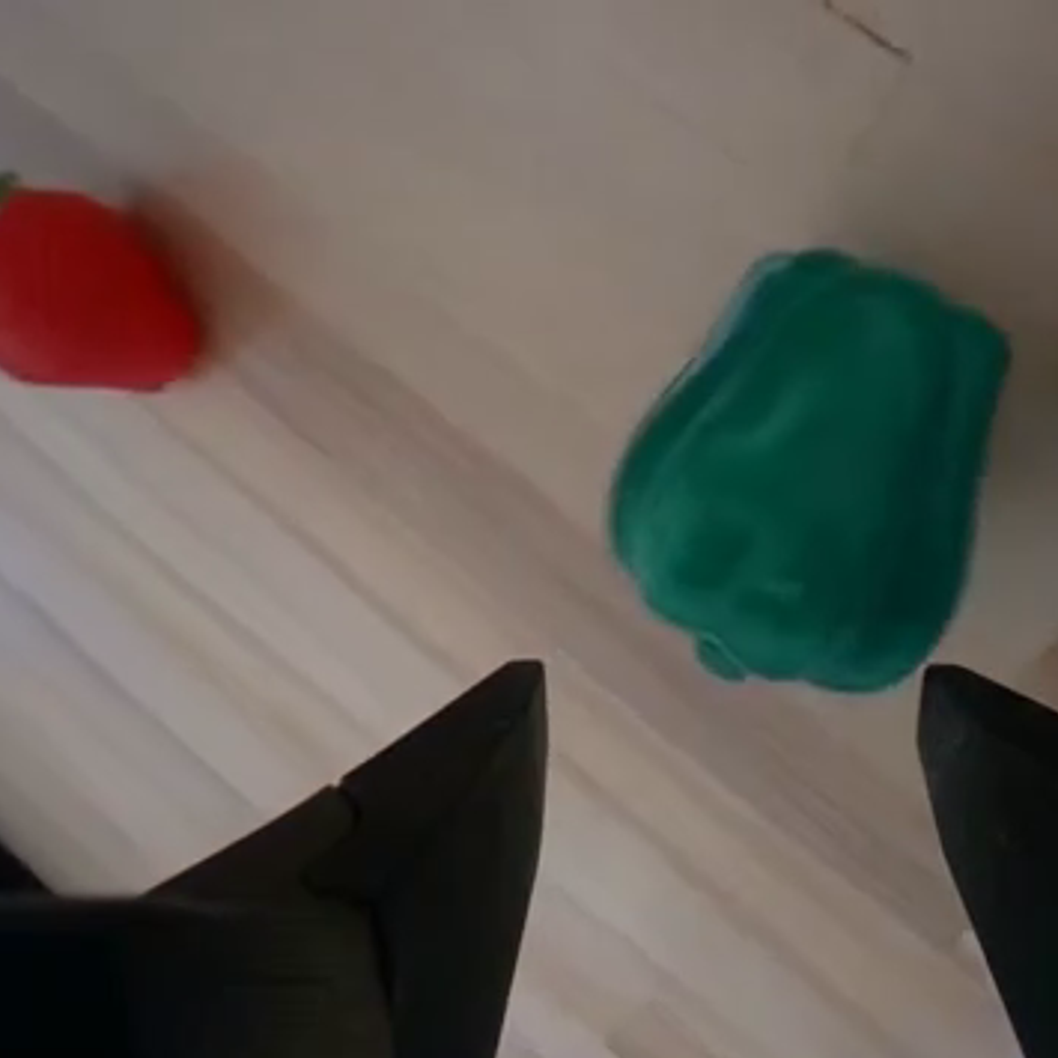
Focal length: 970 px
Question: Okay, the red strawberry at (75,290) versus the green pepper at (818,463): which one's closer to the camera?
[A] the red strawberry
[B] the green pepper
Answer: [B] the green pepper

